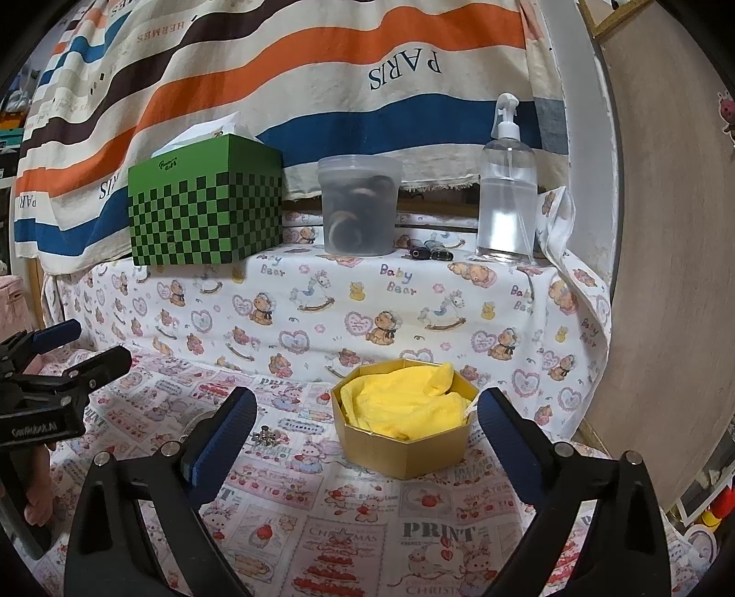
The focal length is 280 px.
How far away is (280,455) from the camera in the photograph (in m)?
0.207

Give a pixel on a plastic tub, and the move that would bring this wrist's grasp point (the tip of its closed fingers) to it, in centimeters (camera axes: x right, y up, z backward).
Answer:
[359, 203], offset (-1.0, 14.3, -14.0)

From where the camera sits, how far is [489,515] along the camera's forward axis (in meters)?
0.145

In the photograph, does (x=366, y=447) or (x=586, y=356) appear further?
(x=586, y=356)

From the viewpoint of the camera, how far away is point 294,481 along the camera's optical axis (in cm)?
18.1

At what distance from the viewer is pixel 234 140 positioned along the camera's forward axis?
0.218 m

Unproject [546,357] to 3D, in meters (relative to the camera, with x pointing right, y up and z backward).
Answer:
(0.206, -0.056, -0.275)

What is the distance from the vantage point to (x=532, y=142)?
9.77 inches

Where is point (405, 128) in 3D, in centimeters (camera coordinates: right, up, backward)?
(4.5, 21.9, -28.7)

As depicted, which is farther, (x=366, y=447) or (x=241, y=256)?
(x=241, y=256)

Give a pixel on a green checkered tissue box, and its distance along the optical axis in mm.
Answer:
[206,205], 237 mm

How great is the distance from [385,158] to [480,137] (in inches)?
5.70

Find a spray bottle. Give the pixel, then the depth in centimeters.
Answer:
[506,184], 27.1 centimeters

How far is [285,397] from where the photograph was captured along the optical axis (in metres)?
0.279

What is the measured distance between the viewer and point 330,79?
0.885 ft

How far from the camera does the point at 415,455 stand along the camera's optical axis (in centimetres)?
17.6

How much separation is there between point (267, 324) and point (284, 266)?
70mm

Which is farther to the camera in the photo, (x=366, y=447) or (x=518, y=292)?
(x=518, y=292)

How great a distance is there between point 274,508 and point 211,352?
0.241m

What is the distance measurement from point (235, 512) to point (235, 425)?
0.125 m
